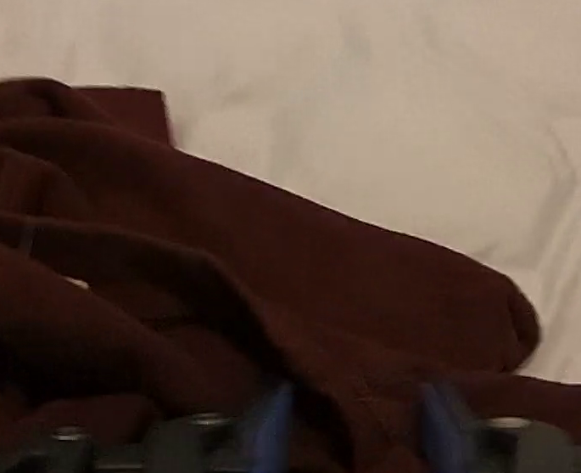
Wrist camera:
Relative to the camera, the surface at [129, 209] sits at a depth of 180 mm.
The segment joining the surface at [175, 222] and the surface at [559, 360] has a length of 137 mm.
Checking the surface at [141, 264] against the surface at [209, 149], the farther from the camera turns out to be the surface at [209, 149].
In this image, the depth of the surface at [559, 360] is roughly 206 mm.
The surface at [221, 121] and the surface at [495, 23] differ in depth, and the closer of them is the surface at [221, 121].
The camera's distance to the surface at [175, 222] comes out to 177 mm.
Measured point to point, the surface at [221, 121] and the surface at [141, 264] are 120 mm apart.
